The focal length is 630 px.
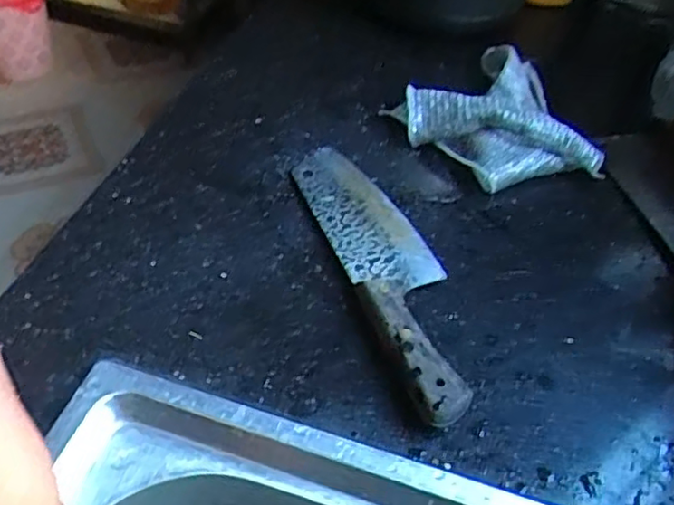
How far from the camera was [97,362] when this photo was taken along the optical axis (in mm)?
427

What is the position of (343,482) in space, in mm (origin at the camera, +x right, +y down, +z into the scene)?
(4, 146, 399)

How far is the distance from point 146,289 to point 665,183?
0.541 meters

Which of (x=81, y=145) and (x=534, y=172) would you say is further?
(x=81, y=145)

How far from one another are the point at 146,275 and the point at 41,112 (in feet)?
4.980

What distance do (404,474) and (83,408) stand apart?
20.9 cm

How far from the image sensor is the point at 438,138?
24.48 inches

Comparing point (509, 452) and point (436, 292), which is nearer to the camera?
point (509, 452)

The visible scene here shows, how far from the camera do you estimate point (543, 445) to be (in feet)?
1.383

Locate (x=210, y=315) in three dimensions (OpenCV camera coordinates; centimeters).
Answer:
(-9.5, 4.7, 47.4)

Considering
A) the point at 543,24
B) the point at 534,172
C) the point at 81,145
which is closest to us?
the point at 534,172

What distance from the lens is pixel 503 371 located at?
460mm

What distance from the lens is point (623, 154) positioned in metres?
0.676

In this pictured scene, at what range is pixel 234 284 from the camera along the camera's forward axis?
0.495 m

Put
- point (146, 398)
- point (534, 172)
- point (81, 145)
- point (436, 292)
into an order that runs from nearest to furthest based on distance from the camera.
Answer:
point (146, 398), point (436, 292), point (534, 172), point (81, 145)

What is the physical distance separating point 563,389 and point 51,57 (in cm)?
183.6

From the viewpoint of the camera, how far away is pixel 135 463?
40.5 cm

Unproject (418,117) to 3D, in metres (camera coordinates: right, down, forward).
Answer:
(0.081, -0.135, 0.629)

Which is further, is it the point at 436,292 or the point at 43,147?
the point at 43,147

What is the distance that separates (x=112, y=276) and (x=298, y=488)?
217 mm

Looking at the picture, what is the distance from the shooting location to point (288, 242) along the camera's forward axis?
52.7 centimetres

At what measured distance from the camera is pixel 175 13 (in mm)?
1873

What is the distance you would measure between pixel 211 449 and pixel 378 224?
0.756 feet
